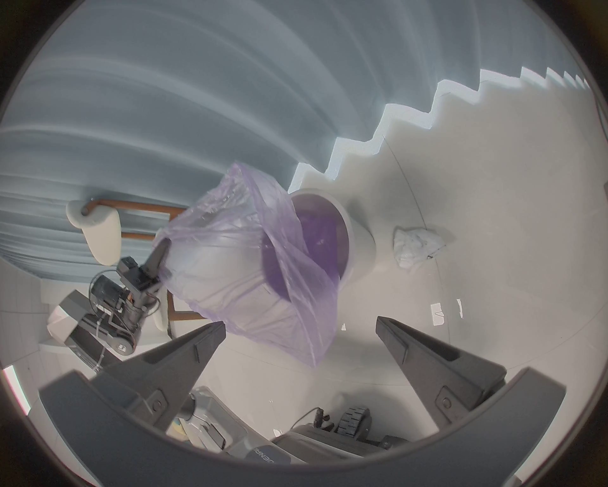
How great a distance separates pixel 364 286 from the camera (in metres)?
0.449

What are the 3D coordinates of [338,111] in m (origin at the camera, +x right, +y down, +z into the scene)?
(0.089, -0.332, 0.343)

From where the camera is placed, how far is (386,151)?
0.417 metres

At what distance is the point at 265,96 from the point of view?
0.285 m

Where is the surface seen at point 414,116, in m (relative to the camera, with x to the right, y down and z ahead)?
(0.328, -0.376, 0.353)

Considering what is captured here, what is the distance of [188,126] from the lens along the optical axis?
31.4 centimetres

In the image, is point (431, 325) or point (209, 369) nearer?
point (431, 325)

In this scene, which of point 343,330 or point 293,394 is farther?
point 293,394

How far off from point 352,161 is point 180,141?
1.656 feet

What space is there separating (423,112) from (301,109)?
350mm

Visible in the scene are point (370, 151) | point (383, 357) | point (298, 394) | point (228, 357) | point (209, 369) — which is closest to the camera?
point (383, 357)

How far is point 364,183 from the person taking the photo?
46.2 centimetres

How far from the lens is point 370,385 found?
1.264ft

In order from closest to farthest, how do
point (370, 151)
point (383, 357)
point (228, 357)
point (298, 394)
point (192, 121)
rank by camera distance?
point (192, 121) → point (383, 357) → point (370, 151) → point (298, 394) → point (228, 357)

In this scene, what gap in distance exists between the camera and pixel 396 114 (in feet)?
1.270

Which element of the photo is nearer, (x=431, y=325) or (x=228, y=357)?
(x=431, y=325)

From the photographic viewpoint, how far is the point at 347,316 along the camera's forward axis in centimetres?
47.1

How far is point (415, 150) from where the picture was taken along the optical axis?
0.360 meters

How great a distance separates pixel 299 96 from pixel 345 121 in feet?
0.455

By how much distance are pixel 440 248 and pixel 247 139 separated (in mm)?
594

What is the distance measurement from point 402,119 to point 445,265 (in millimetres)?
434

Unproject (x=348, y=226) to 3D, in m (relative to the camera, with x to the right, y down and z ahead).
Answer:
(0.069, -0.025, 0.246)

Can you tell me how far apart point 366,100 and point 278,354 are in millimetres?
936
